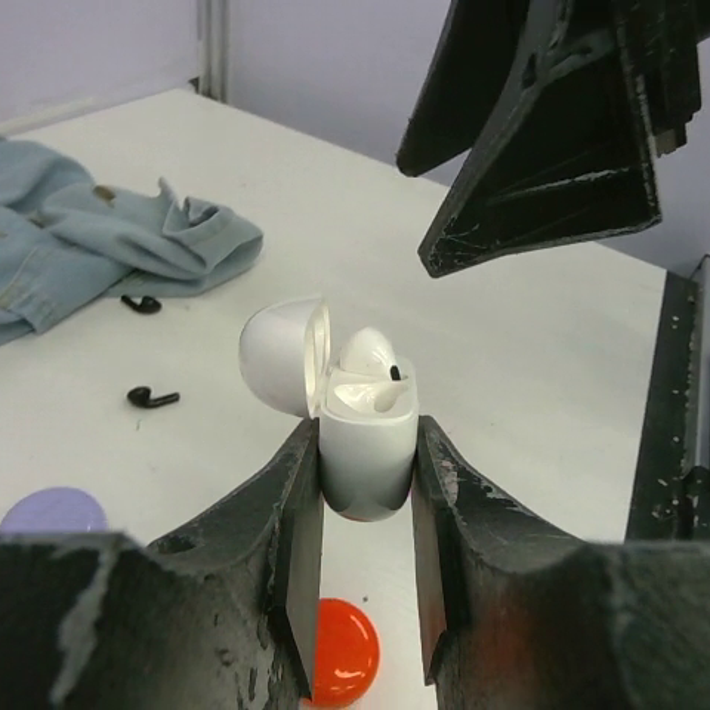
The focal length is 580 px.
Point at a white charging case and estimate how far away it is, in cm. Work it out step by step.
Pixel: (366, 410)
Edge pixels: (281, 304), (408, 491)
Size in the image = sqrt((408 - 281)^2 + (491 - 304)^2) = 226 px
True size: about 4.8 cm
Distance = focal length * true size / size in the image = 580 * 4.8 / 226 = 12.3 cm
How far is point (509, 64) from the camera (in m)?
0.233
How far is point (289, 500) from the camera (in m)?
0.091
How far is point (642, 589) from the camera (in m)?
0.033
